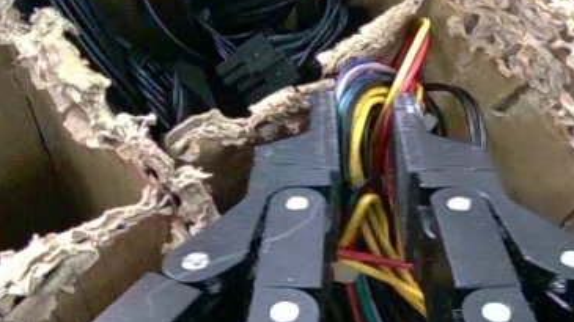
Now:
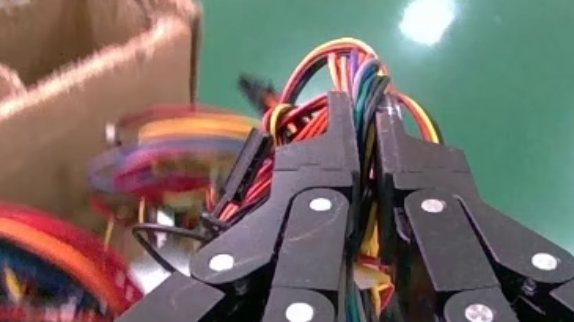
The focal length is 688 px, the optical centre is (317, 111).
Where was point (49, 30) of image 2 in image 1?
hidden
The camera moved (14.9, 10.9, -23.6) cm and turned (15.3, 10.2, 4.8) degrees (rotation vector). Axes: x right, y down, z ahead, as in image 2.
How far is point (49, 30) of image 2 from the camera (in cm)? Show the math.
In image 1: hidden, so can't triangulate
Estimated depth ≈ 43.1 cm
